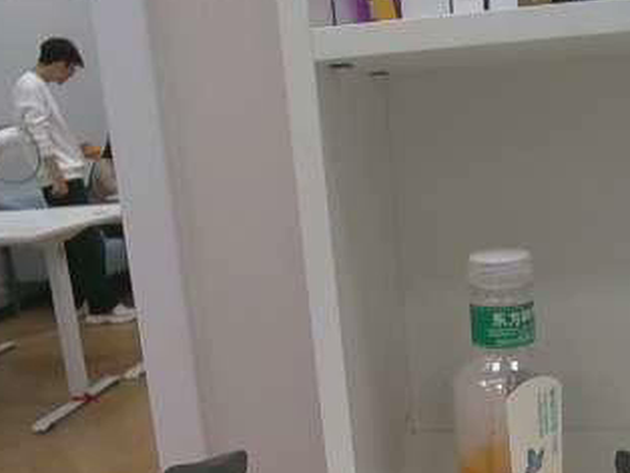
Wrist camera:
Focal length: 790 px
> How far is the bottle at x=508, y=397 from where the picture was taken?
46.8 cm
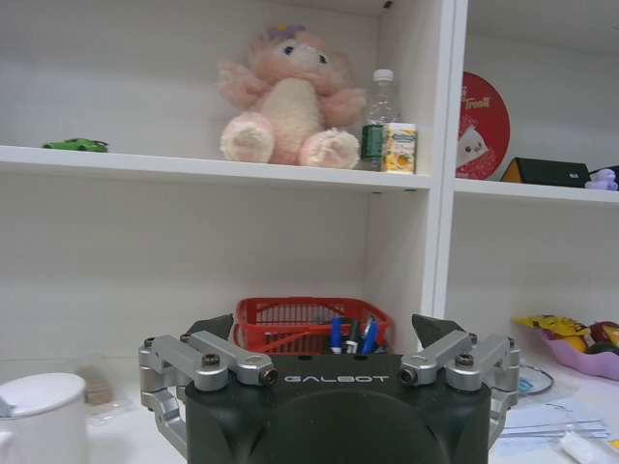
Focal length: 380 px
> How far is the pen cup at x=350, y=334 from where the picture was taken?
53.8 cm
